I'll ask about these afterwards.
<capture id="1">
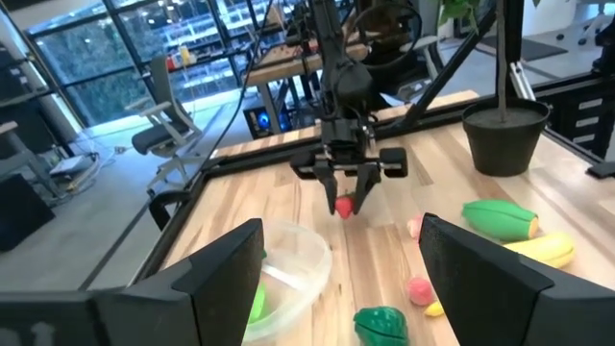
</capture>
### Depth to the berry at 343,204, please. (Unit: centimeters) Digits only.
47.5

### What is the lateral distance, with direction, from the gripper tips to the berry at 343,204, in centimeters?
right by 3.9

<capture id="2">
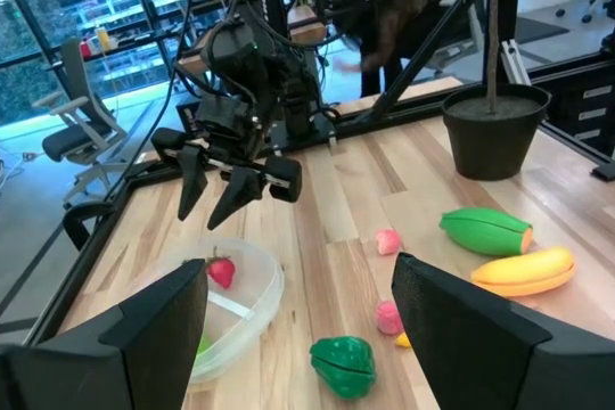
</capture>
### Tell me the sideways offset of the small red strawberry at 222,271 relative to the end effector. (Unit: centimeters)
left by 6.0

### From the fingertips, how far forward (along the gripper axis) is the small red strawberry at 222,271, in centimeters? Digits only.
29.3

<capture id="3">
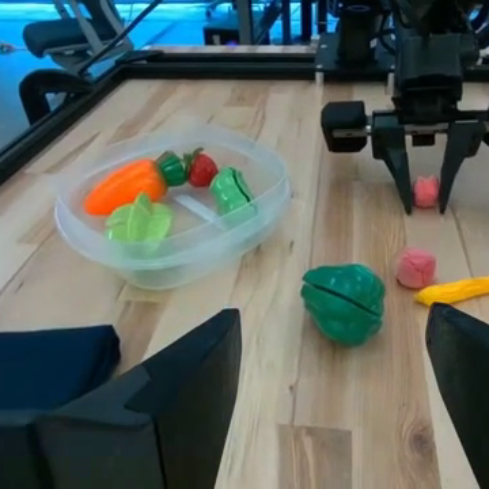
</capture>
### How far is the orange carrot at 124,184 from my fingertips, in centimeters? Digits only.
31.2

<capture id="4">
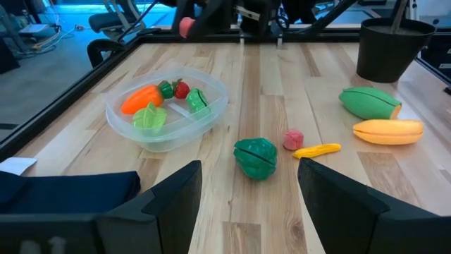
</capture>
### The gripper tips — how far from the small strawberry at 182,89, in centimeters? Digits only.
32.6

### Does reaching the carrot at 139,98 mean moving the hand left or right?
left

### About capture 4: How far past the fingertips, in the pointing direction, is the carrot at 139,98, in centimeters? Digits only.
27.1

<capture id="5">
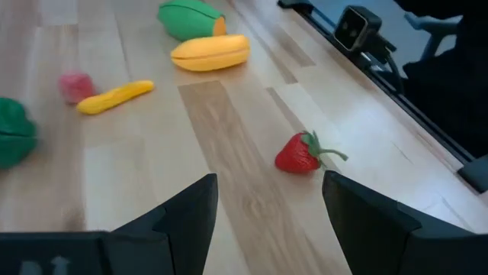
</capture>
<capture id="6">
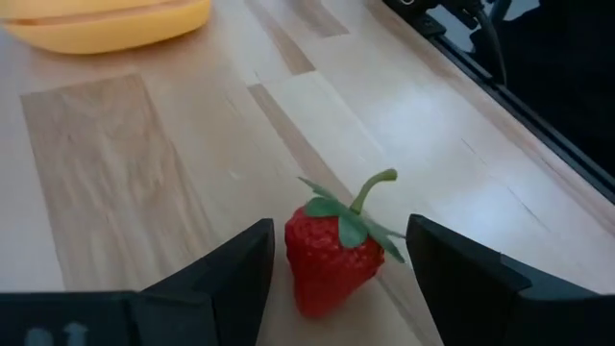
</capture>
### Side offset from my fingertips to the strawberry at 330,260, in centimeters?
left by 0.4

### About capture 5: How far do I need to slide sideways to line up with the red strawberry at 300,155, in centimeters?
right by 3.0

